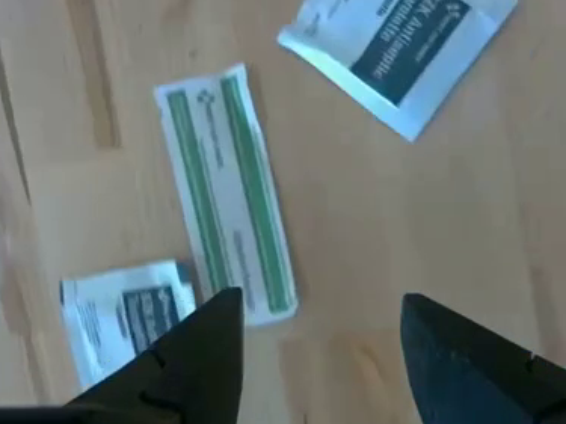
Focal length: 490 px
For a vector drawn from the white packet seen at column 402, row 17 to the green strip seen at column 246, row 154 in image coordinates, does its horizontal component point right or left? left
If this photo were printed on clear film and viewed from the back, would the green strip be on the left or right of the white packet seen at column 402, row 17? right
